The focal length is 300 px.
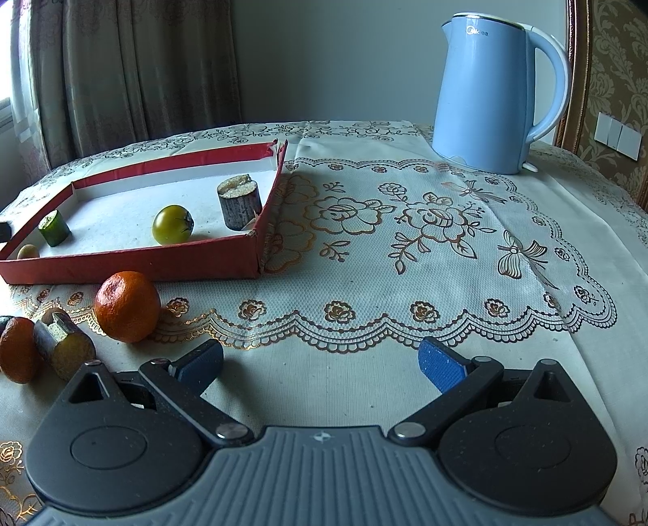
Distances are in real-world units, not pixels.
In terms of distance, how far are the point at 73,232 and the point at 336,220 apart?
29.6 cm

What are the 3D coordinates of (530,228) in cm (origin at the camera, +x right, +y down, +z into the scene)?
(20.8, -4.1, 24.7)

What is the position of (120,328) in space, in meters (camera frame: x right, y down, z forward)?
(-0.112, 0.033, 0.141)

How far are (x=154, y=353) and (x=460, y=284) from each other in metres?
0.201

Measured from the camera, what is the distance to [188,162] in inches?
12.68

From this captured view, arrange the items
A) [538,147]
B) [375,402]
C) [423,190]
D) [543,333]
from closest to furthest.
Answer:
[375,402]
[543,333]
[423,190]
[538,147]

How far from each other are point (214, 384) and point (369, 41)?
1.096 meters

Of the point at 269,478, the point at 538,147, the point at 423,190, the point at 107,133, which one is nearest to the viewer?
the point at 269,478

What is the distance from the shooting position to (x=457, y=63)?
318 millimetres

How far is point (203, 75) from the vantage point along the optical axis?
0.946m

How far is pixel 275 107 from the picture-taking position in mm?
1109

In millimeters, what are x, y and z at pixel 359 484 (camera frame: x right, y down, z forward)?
(7, 37, 43)

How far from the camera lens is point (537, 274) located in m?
0.197

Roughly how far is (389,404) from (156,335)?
0.456 ft

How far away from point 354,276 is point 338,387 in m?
0.083

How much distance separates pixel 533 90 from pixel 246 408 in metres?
0.481

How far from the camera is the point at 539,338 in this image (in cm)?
15.2

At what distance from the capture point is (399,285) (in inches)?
7.66

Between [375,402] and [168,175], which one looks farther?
[168,175]

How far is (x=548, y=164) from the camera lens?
417 millimetres

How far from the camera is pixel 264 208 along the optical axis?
0.205 metres

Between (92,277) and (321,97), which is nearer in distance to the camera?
(92,277)

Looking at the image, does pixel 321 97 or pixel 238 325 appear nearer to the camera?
pixel 238 325
